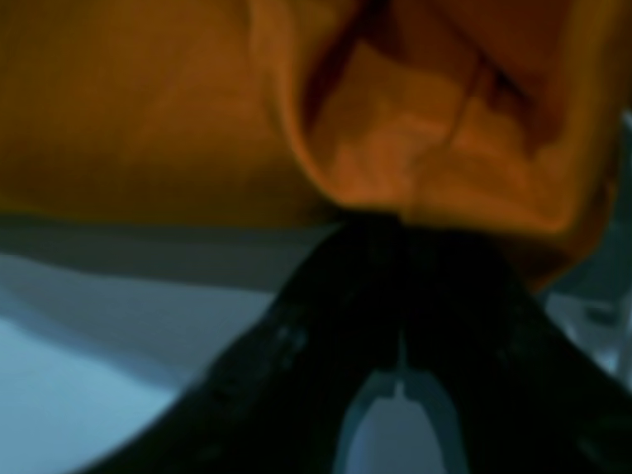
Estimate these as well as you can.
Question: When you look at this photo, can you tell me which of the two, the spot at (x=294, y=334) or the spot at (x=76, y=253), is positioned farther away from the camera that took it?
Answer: The spot at (x=76, y=253)

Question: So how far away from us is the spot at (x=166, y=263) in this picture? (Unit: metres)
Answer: 0.116 metres

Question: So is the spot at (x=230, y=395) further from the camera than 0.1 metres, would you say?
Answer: No

